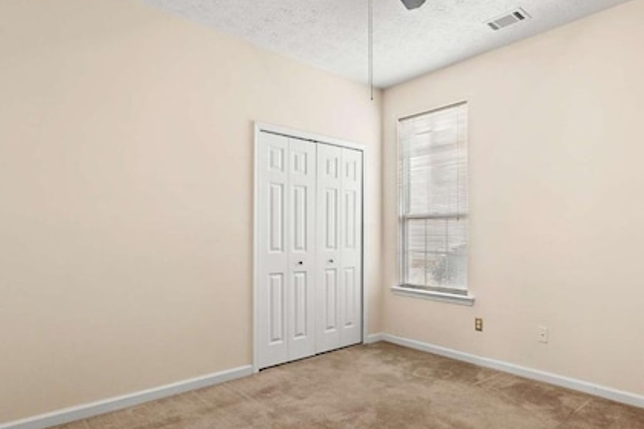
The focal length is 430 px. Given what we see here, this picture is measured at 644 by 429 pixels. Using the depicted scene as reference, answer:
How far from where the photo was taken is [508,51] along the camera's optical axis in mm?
3516

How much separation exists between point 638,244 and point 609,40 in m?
1.47

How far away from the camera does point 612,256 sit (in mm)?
2777

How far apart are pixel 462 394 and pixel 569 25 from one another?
2.89m

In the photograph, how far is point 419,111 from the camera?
14.1 ft

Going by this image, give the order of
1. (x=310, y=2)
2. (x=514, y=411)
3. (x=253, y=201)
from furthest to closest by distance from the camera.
(x=253, y=201), (x=310, y=2), (x=514, y=411)

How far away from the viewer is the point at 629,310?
2665 millimetres

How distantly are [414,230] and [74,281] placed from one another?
292 cm

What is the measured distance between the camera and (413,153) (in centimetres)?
440

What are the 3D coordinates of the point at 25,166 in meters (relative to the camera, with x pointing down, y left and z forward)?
(-0.28, 1.74, 2.82)

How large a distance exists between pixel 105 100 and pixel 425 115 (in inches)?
109

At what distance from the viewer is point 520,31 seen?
328cm

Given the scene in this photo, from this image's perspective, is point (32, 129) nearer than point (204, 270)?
Yes

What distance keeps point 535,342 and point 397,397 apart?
124 cm

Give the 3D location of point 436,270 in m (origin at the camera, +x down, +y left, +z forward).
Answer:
(0.56, -1.16, 4.11)

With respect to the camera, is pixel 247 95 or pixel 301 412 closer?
pixel 301 412

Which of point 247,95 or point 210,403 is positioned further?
point 247,95

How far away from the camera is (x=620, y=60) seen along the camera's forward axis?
281 cm

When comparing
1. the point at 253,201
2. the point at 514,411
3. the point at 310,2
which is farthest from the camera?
the point at 253,201

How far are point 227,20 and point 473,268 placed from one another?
286 cm

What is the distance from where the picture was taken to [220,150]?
141 inches

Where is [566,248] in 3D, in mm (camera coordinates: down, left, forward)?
(265, -1885, 3047)

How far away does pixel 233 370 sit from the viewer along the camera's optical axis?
353 centimetres
